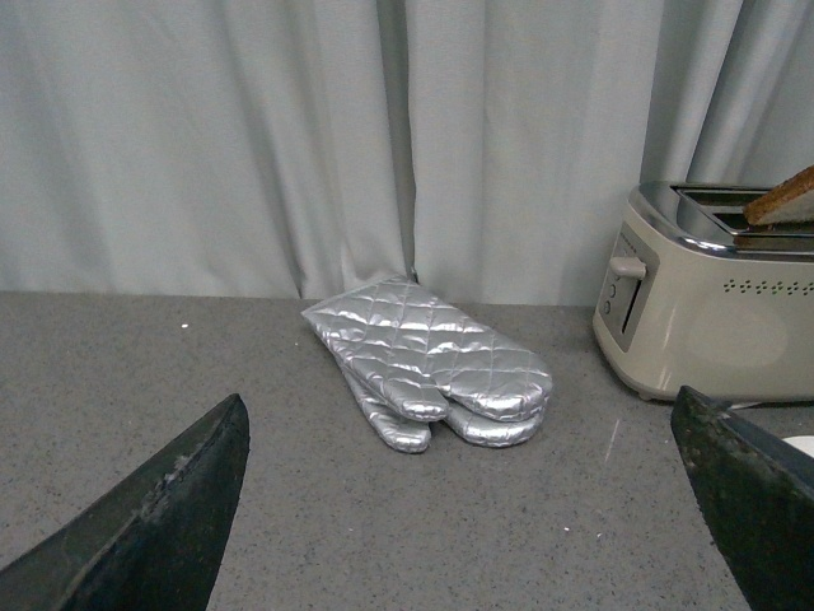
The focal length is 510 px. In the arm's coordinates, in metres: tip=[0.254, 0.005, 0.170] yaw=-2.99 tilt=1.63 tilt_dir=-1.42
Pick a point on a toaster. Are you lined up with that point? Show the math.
Toaster: at (698, 306)
Where the gripper would land if it went straight down: below the image
Gap right in the image ≈ 0.254 m
Gap up in the image ≈ 0.316 m
Image right, in the arm's axes = (cos(yaw), sin(yaw)) = (cos(-2.99), sin(-2.99)) = (-0.989, -0.151)
Image up, in the arm's axes = (-sin(yaw), cos(yaw)) = (0.151, -0.989)
Move = gap right × image right + gap up × image up = 0.254 × (-0.989, -0.151) + 0.316 × (0.151, -0.989) = (-0.203, -0.351) m
Goal = tip + move = (0.254, 0.005) + (-0.203, -0.351) = (0.051, -0.346) m
Distance to move = √((-0.203)² + (-0.351)²) = 0.405 m
Lined up (within 0.02 m)? 0.405 ≥ 0.02, so no
